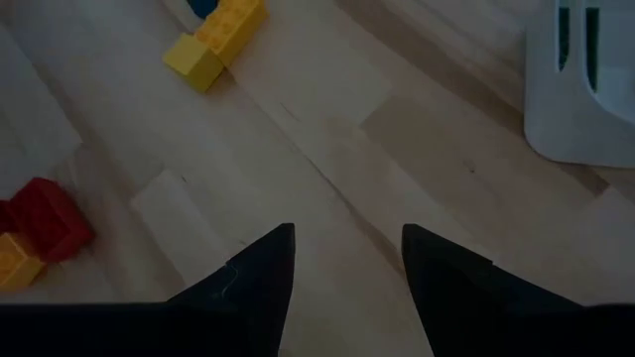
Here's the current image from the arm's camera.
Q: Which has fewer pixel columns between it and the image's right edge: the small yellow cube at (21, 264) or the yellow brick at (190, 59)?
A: the yellow brick
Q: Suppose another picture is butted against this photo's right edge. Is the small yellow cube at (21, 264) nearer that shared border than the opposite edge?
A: no
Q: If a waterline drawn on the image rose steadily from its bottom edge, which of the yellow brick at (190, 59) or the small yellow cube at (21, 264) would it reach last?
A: the yellow brick
